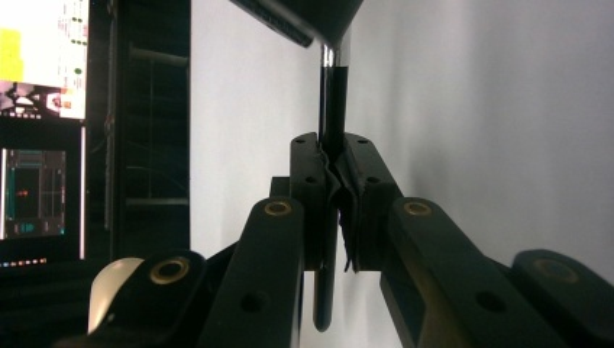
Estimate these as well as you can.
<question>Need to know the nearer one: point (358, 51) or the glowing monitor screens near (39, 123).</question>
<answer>point (358, 51)</answer>
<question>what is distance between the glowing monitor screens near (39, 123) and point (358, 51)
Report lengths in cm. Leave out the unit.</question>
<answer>167.5</answer>
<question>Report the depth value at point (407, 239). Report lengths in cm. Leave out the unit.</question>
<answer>6.7</answer>
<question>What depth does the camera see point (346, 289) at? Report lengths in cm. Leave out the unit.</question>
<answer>14.4</answer>
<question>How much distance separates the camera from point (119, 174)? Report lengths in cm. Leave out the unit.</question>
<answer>103.6</answer>
